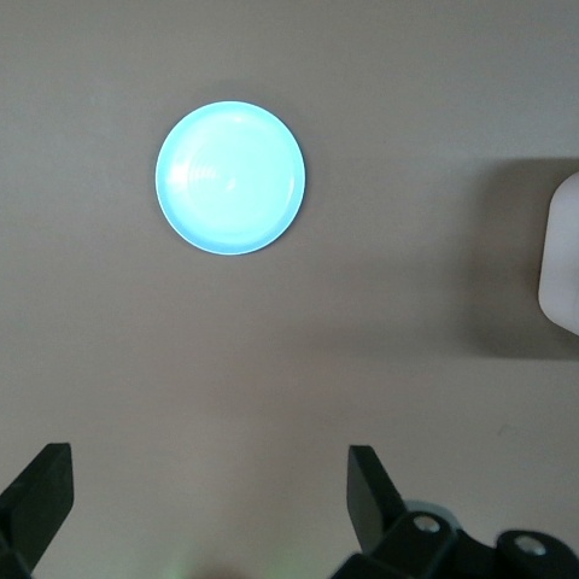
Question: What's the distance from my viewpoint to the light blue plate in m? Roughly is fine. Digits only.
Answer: 0.59

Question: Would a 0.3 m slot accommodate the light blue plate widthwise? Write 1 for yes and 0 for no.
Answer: 1

